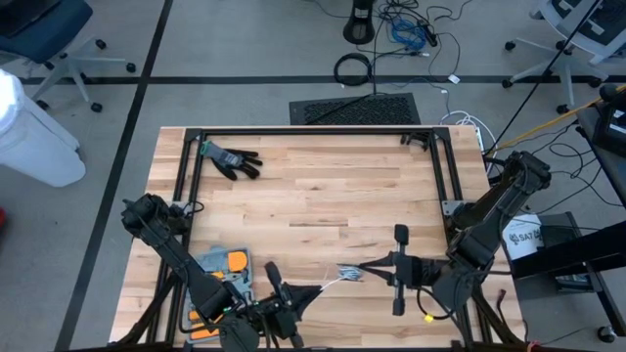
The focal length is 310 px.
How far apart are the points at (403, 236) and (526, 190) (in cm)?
25.9
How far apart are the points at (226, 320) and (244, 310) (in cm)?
9.1
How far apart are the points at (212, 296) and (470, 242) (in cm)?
50.7
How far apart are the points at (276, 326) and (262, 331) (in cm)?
5.9
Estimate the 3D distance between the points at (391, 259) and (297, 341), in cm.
25.3
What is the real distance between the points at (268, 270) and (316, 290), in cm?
12.0
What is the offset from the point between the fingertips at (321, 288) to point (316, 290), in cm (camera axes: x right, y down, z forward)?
-1.1, 0.0, -1.1
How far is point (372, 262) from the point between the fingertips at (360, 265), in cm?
3.0
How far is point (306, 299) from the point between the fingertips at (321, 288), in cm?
3.8
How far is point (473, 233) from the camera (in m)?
0.61
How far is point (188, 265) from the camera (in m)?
0.61
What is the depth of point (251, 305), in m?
0.62
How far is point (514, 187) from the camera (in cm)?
62.7
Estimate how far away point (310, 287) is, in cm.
66.0
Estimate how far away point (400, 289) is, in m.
0.64
